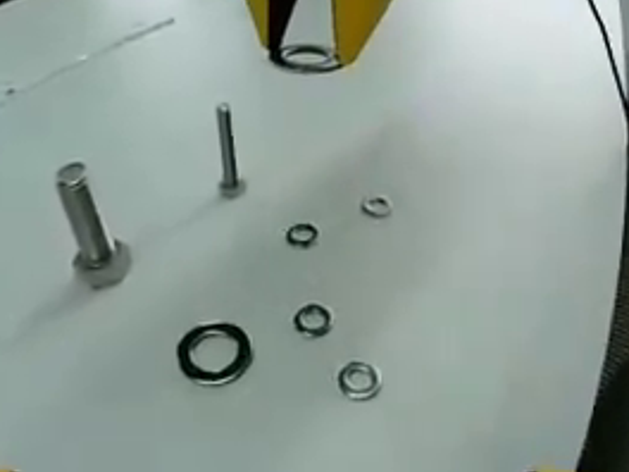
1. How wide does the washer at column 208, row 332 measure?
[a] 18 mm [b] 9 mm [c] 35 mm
[c]
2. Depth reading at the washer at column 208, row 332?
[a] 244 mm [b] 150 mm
[a]
